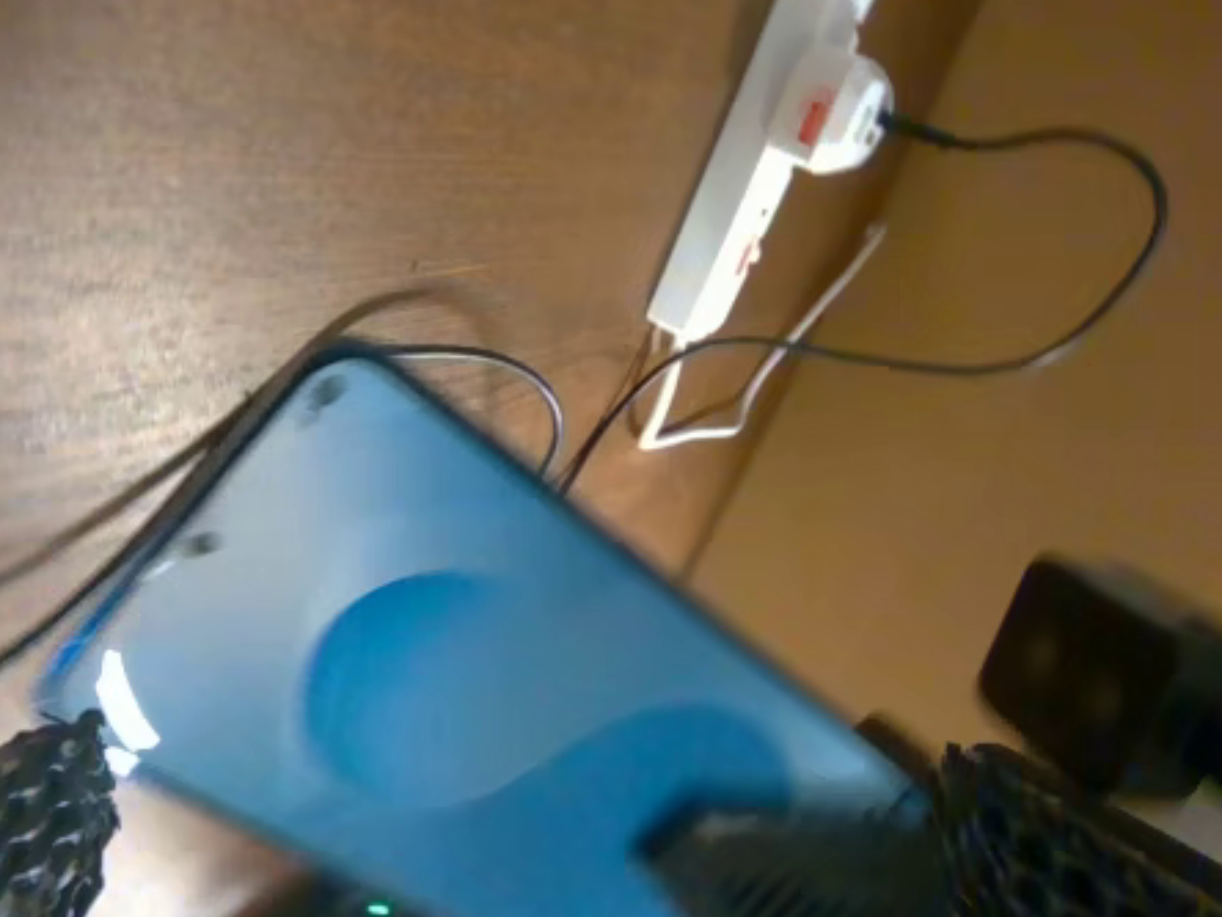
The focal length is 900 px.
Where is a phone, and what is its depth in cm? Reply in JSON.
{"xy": [392, 667], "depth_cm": 14.1}
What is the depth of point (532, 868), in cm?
16.2
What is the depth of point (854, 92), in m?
0.38
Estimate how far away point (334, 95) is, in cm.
22.6
